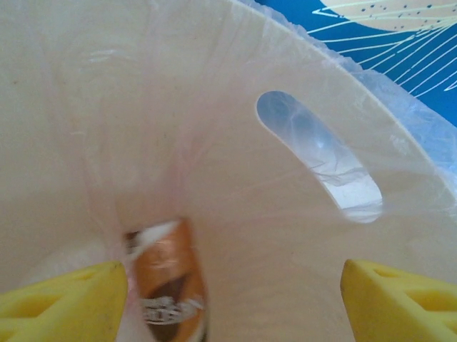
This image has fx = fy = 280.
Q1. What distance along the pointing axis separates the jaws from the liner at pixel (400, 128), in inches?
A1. 1.8 inches

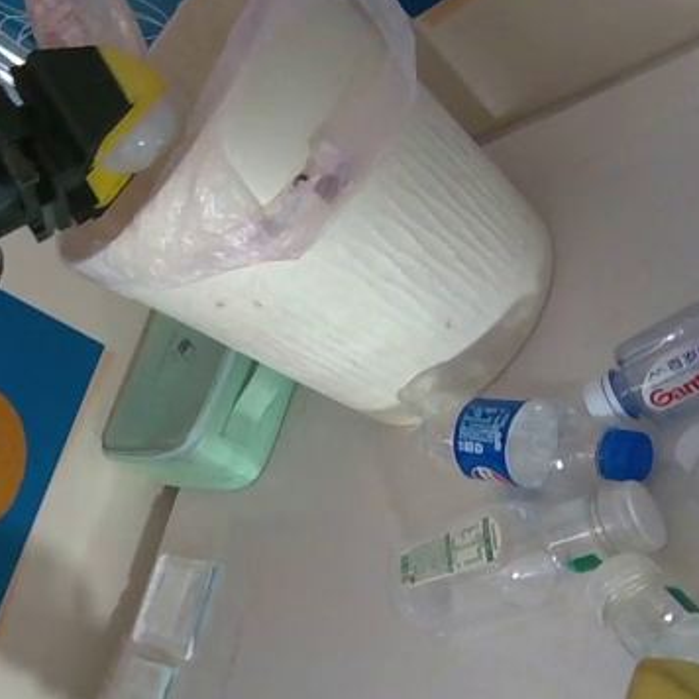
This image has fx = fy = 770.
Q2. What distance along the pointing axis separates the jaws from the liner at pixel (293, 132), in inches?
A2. 15.1 inches

